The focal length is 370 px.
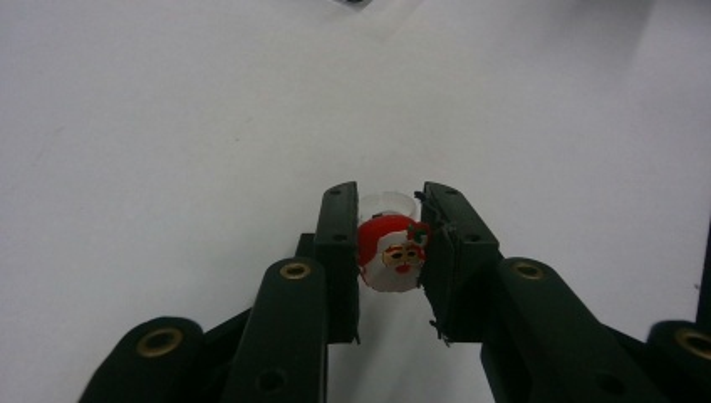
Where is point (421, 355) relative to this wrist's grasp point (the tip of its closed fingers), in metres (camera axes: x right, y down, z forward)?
(0.013, 0.044, 0.008)

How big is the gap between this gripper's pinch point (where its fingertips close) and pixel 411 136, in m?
0.067

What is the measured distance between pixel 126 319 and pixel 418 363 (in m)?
0.101

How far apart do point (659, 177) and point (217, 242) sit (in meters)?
0.190

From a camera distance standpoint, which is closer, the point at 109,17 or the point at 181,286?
the point at 181,286

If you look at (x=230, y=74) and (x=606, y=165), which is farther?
(x=230, y=74)

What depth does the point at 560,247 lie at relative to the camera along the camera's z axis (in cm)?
14.2

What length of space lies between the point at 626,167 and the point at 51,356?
0.235 metres

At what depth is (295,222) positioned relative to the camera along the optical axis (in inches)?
5.69

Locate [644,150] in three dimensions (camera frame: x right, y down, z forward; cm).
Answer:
(13.3, -2.4, 16.6)

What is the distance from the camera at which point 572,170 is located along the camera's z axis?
0.159 metres

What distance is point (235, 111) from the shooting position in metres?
0.172

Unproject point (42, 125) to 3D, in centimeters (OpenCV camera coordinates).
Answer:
(-14.4, -3.5, 16.6)

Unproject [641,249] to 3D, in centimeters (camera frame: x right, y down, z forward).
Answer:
(11.3, 1.9, 14.2)

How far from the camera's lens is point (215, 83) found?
181 millimetres

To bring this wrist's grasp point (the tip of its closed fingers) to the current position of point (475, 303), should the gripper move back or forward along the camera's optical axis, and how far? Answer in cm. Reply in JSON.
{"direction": "back", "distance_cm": 4.8}

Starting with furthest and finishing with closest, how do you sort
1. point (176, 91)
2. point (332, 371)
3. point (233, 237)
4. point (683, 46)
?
point (683, 46) > point (176, 91) > point (233, 237) > point (332, 371)

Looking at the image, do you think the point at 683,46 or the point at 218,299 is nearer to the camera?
the point at 218,299

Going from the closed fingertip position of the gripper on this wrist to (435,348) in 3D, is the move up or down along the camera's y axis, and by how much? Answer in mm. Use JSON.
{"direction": "down", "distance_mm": 42}

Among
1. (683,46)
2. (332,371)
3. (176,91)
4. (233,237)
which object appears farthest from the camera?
(683,46)

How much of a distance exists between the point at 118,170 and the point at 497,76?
18.5 centimetres

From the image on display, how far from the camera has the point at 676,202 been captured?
0.501 ft

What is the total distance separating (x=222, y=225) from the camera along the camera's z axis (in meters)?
0.143

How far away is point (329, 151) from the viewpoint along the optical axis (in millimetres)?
162

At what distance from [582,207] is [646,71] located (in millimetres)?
101

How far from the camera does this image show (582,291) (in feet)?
0.438

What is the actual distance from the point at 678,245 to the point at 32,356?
0.780 ft
